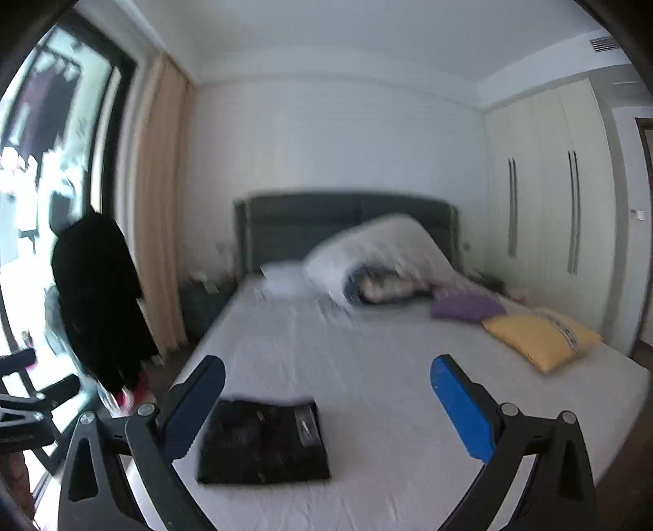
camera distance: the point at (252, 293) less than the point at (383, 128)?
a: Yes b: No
a
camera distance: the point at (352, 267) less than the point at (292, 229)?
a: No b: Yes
b
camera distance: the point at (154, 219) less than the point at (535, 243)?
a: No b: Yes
b
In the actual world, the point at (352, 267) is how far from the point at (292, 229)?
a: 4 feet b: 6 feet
a
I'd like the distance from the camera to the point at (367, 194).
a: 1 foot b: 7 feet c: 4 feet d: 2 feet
b
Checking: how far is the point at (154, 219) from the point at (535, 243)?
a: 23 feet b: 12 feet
b
